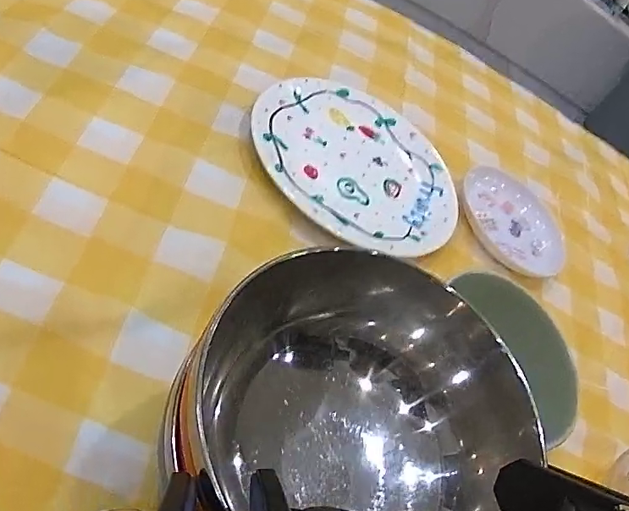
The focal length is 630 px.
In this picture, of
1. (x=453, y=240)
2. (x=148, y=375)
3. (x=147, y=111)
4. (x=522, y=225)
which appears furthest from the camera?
(x=522, y=225)

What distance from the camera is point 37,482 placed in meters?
0.217

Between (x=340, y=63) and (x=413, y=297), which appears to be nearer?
(x=413, y=297)

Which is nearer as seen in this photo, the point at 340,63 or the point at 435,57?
the point at 340,63

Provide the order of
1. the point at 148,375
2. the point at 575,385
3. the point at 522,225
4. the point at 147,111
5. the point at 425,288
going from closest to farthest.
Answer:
the point at 425,288 < the point at 148,375 < the point at 575,385 < the point at 147,111 < the point at 522,225

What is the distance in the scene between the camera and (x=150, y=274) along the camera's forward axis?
29.9cm

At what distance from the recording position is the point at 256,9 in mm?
494

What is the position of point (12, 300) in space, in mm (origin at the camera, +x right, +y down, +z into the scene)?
(-133, 18, 256)

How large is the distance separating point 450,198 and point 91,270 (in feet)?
0.824

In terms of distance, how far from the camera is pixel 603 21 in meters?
1.666

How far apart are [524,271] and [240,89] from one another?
232 mm

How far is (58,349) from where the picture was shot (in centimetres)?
25.4

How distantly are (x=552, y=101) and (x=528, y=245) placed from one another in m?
1.536

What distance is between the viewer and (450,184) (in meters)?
0.440

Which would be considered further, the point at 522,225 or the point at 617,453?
the point at 522,225

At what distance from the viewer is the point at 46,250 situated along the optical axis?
0.917 ft

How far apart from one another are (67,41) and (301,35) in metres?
0.197

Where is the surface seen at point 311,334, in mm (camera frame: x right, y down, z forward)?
(-1, 28, 226)

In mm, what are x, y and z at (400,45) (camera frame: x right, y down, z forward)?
(84, -197, 568)

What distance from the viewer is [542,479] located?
18.7 cm

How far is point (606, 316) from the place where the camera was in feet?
1.550

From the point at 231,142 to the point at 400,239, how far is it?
0.118 m

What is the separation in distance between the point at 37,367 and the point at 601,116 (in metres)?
1.908
